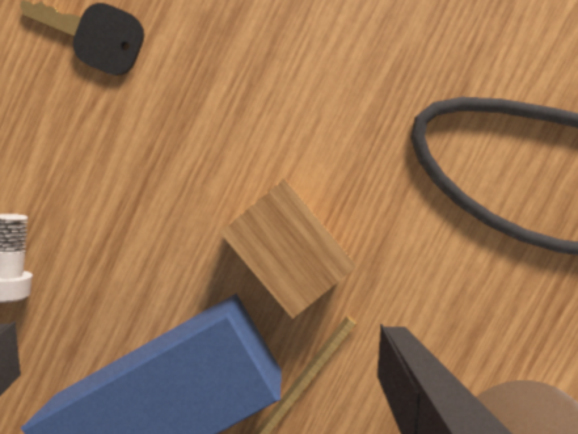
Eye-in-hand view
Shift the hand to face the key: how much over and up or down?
Correction is 5.6 cm left and 10.0 cm up.

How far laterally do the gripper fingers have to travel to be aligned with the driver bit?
Should be 3.2 cm right.

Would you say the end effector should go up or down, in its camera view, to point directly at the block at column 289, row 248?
Shift up, then it points at the block at column 289, row 248.

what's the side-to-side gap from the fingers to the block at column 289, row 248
From here, 2.7 cm right.

